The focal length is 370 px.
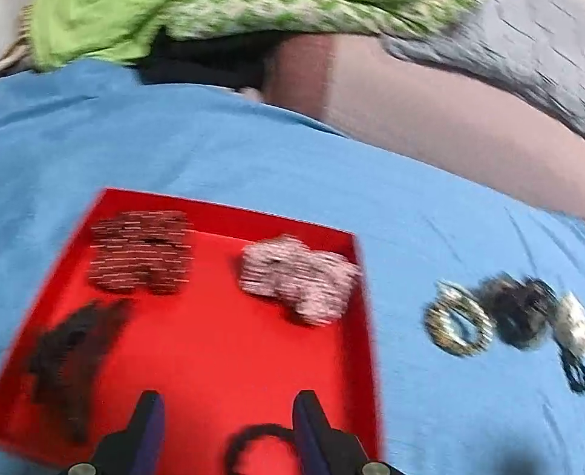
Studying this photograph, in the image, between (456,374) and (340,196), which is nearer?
(456,374)

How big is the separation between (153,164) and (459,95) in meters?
0.523

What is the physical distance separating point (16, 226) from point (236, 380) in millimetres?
256

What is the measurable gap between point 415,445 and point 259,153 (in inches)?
15.05

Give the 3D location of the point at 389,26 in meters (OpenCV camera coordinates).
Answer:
(0.178, -0.369, 0.557)

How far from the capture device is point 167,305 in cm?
26.5

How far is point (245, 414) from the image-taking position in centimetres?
21.7

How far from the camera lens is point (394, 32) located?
0.564 m

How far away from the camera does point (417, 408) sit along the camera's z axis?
256 mm

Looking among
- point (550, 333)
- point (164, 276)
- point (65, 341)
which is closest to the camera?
point (65, 341)

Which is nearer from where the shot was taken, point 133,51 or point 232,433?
point 232,433

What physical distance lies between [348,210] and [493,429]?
27.8cm

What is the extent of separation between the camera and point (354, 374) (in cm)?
25.4

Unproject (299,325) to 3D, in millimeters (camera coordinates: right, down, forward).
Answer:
(6, 68, 284)

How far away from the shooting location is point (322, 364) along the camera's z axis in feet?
0.859

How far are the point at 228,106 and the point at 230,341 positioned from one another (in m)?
0.421

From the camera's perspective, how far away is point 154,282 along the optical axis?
10.15 inches

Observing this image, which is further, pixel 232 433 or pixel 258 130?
pixel 258 130

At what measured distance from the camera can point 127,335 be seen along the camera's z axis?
236 millimetres

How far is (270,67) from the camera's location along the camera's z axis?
0.628 meters

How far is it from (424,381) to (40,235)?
1.189ft

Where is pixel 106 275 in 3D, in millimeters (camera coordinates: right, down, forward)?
(-134, 24, 245)

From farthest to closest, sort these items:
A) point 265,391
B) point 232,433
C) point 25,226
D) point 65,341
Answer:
point 25,226 > point 265,391 > point 232,433 > point 65,341
